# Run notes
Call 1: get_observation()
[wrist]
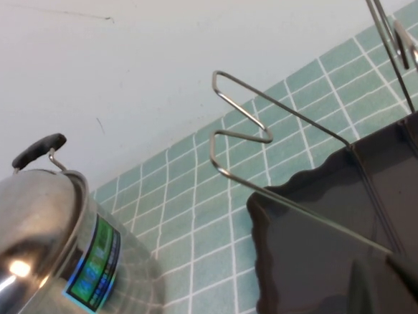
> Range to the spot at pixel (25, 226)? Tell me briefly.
Somewhere near 32.7 cm.
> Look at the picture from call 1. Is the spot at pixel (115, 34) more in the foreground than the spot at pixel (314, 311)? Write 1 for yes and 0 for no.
0
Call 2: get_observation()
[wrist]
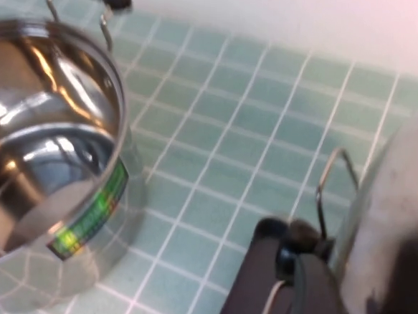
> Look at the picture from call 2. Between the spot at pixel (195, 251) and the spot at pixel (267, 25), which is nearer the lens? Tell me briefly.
The spot at pixel (195, 251) is nearer the lens.
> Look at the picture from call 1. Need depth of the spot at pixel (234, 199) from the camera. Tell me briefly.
Around 46.4 cm.
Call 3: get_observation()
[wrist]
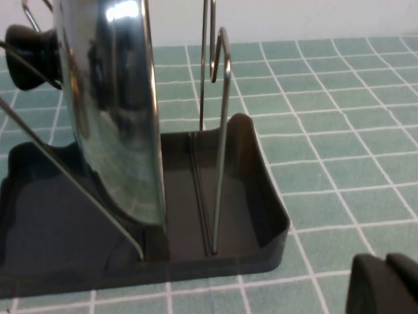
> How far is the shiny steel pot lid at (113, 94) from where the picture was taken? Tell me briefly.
Around 19.1 cm.
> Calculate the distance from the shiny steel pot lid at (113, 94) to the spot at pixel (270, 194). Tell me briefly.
About 19.0 cm apart.
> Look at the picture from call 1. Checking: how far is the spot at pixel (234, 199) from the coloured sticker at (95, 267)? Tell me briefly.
About 17.4 cm apart.
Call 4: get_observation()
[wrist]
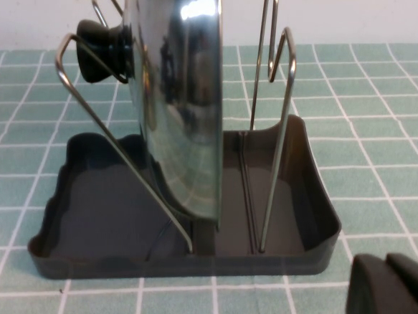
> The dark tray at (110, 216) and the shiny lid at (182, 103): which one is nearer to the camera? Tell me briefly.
Should be the shiny lid.
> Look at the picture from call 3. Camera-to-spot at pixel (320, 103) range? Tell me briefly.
48.6 cm.
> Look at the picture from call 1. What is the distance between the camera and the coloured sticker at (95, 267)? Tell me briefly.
Close to 34.1 cm.
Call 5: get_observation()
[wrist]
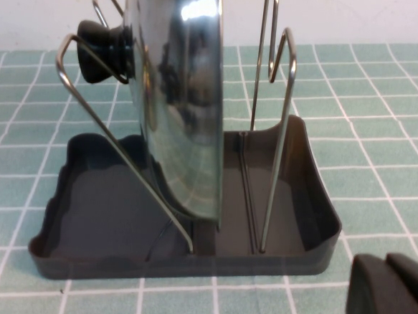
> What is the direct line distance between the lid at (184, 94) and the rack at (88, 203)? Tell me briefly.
Around 18.8 cm, point to point.
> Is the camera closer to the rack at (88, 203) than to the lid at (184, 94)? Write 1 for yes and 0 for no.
0
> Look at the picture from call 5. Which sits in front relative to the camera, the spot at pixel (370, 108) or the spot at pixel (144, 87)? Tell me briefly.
Looks like the spot at pixel (144, 87).
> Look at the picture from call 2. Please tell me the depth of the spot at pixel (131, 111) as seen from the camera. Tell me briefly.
Roughly 48.0 cm.
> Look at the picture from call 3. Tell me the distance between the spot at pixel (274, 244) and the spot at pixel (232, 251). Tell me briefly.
Just about 3.8 cm.
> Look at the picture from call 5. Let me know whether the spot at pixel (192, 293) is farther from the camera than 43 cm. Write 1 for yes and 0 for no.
0
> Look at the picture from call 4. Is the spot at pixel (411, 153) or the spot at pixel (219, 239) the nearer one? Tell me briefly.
That's the spot at pixel (219, 239).
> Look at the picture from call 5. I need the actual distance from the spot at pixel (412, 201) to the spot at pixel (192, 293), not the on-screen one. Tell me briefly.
Straight line: 20.5 cm.
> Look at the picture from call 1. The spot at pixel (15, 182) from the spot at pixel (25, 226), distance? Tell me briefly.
About 7.1 cm, straight-line.
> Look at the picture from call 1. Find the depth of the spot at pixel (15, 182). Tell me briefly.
I'd estimate 38.4 cm.
